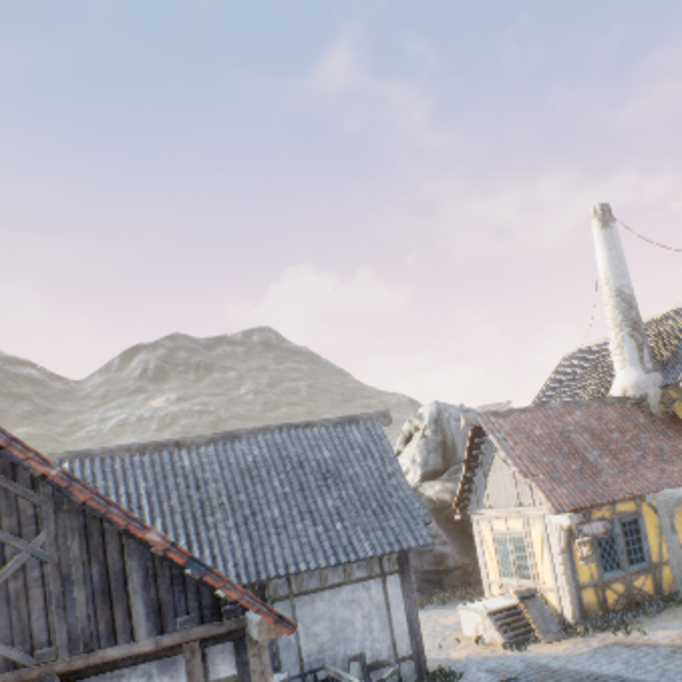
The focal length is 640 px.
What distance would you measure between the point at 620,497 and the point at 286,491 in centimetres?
852

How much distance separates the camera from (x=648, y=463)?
16.9 metres

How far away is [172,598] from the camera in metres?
6.89

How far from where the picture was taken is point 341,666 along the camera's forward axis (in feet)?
40.7

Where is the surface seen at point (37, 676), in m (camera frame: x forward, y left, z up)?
(6.31, 2.94, -3.32)

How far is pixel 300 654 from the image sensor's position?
40.2 ft

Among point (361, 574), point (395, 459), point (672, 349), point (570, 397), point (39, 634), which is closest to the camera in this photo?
point (39, 634)

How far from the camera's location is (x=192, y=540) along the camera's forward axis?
12.3 metres

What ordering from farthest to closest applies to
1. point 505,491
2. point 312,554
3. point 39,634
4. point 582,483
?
1. point 505,491
2. point 582,483
3. point 312,554
4. point 39,634

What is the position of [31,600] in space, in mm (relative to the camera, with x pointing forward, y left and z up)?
(6534, 3051, -2634)

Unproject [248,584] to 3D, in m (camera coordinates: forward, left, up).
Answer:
(11.57, 1.65, -4.51)

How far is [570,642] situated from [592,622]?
1.03m

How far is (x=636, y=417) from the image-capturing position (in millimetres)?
18682

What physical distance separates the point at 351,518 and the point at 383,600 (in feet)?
6.27

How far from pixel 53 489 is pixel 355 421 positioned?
30.5 ft

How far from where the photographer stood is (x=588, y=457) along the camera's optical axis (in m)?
16.6

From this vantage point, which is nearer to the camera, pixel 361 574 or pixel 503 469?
pixel 361 574

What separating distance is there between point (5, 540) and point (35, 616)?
0.82 metres

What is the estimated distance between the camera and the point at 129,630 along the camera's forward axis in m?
6.69

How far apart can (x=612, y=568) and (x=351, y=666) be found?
7648 millimetres

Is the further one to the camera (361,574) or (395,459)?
(395,459)

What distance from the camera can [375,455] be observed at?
14695 millimetres

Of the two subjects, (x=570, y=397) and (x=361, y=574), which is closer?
(x=361, y=574)
